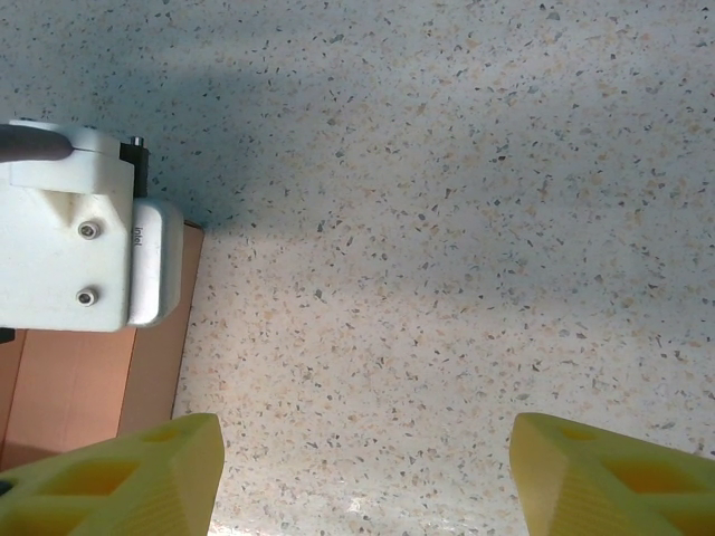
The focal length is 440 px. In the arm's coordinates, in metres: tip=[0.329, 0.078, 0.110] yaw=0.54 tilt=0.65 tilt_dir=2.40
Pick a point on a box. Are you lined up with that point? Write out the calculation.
Box: pixel (87, 388)
Going straight down, the gripper lands at: (414, 387)
Gap right in the image ≈ -0.164 m
Gap up in the image ≈ -0.002 m
Image right, in the arm's axes = (cos(yaw), sin(yaw)) = (cos(0.54), sin(0.54)) = (0.858, 0.514)
Image up, in the arm's axes = (-sin(yaw), cos(yaw)) = (-0.514, 0.858)
Move = gap right × image right + gap up × image up = -0.164 × (0.858, 0.514) + (-0.002) × (-0.514, 0.858) = (-0.140, -0.086) m
Target = tip + move = (0.329, 0.078) + (-0.140, -0.086) = (0.189, -0.008) m
Length of the move = √((-0.140)² + (-0.086)²) = 0.164 m
Lined up (within 0.02 m)? 0.164 ≥ 0.02, so no
